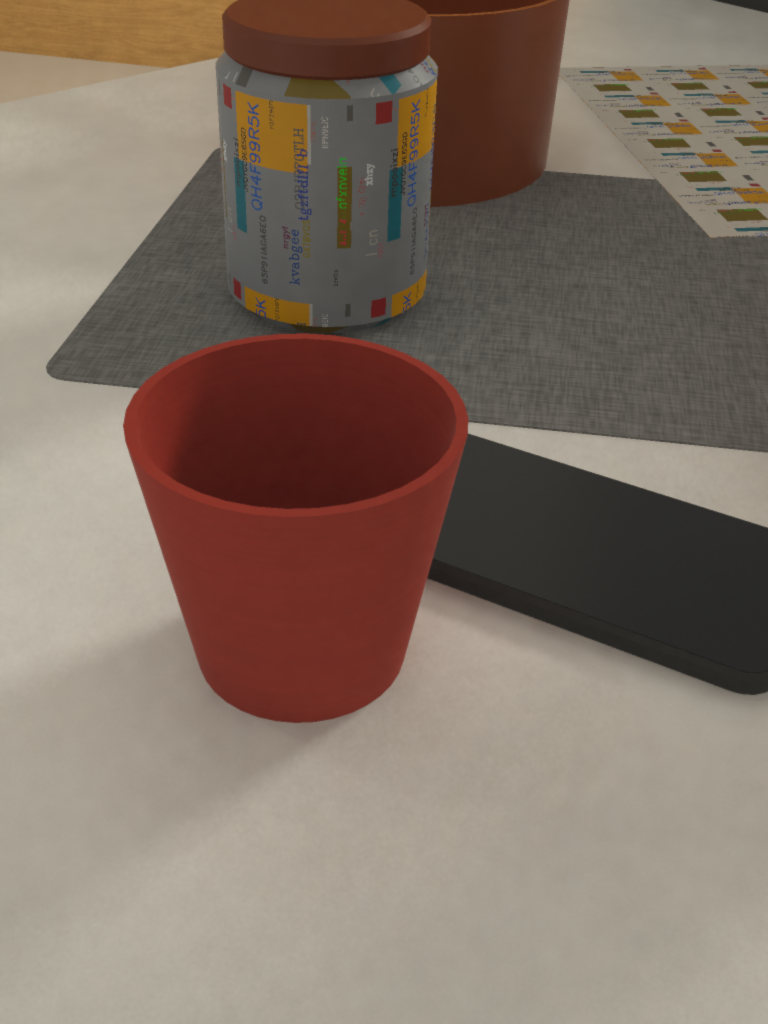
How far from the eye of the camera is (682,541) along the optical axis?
367 mm

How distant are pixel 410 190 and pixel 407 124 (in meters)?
0.03

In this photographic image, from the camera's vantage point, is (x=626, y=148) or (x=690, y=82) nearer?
(x=626, y=148)

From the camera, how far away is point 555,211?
604 millimetres

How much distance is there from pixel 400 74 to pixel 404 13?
32mm

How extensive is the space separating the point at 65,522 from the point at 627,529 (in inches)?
7.21

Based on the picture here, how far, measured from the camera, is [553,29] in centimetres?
58.7

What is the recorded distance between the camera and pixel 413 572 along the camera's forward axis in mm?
289

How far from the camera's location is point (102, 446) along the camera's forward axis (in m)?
0.42

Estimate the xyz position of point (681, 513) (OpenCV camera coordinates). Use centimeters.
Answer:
(9.8, 0.0, 37.9)

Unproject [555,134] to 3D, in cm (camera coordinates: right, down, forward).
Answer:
(10.5, -23.1, 70.5)

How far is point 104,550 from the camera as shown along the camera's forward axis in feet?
1.21

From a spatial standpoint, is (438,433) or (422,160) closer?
(438,433)

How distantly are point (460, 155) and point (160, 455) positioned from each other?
34.7 cm

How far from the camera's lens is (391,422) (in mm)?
322

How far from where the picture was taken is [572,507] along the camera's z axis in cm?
38.0

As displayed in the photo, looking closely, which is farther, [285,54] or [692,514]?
[285,54]
